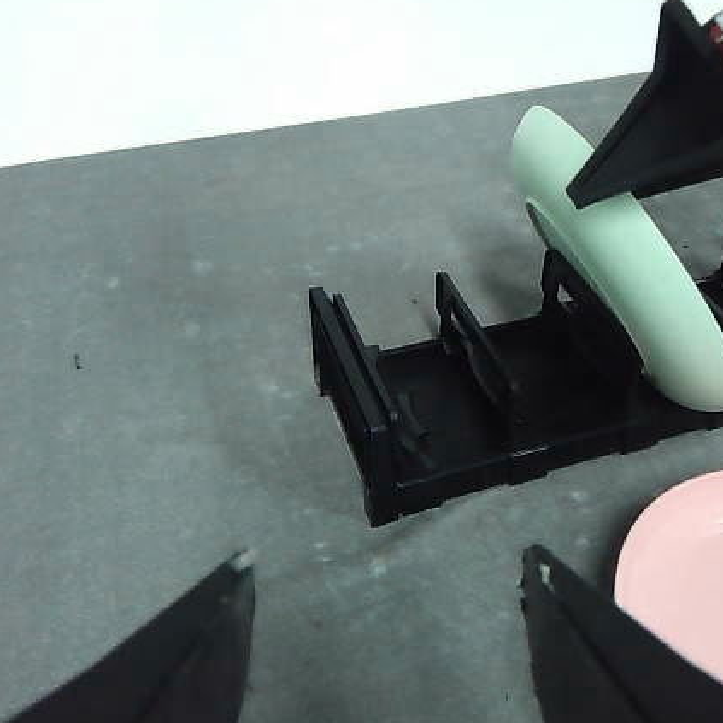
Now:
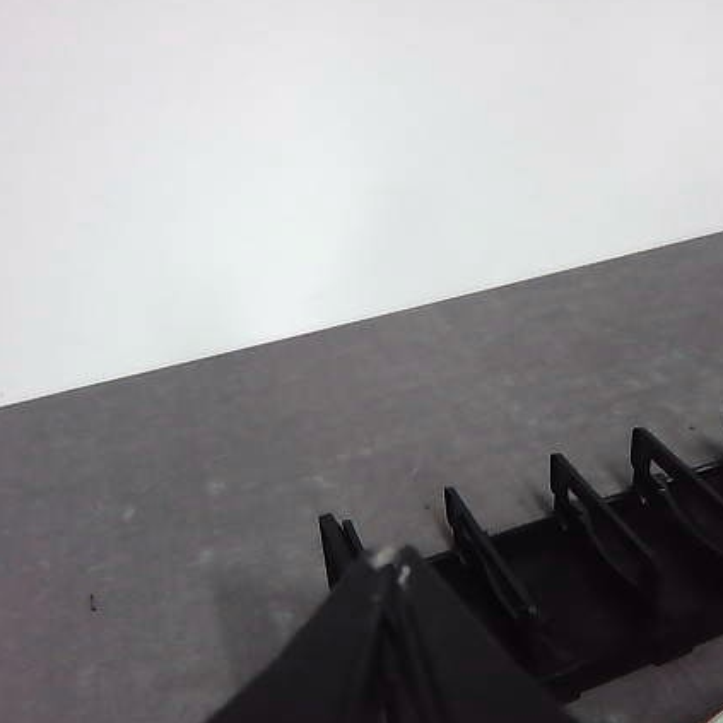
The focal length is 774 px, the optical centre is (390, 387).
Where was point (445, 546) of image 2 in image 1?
[429, 335]
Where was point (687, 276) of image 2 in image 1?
hidden
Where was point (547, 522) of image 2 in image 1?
[534, 320]
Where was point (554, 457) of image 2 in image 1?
[550, 251]
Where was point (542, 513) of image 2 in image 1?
[529, 313]
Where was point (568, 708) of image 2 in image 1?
[532, 483]
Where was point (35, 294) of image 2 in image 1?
[12, 46]
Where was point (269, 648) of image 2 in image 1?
[252, 414]
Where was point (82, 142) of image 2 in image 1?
out of view
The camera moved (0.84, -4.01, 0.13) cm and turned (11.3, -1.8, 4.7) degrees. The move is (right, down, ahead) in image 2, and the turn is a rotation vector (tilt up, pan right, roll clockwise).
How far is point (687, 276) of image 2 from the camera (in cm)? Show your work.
Same point in image 1: hidden, so can't triangulate
Estimated depth ≈ 82.2 cm
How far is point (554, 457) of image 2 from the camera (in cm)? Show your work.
Same point in image 1: (550, 251)
Lens distortion: small
Without the rotation = (550, 251) rotated by (-11.3, 1.8, -4.7) degrees = (567, 391)
Disparity in y = 391 - 457 = -66 px
Pixels from centre = 391 - 387 = 4 px
Depth = (focal length * move down - pixels from centre * move ahead) / disparity = (774 * (-4.01) - 4 * 0.13) / (-66) = (-3103.74 - 0.52) / (-66) = -3104.26 / (-66) = 47.0 cm
